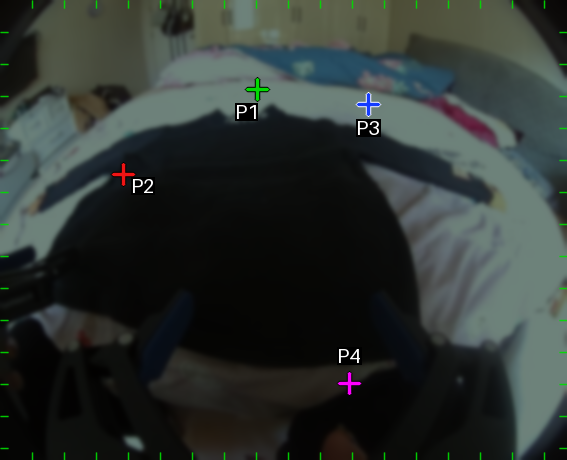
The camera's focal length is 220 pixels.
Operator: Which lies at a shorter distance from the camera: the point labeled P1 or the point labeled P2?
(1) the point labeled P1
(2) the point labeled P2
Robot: (2) the point labeled P2
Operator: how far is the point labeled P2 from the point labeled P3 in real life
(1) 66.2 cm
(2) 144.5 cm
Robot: (1) 66.2 cm
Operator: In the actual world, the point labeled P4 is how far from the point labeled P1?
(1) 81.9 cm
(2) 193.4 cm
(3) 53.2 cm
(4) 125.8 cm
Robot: (1) 81.9 cm
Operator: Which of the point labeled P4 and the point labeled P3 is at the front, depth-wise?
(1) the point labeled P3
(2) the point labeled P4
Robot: (2) the point labeled P4
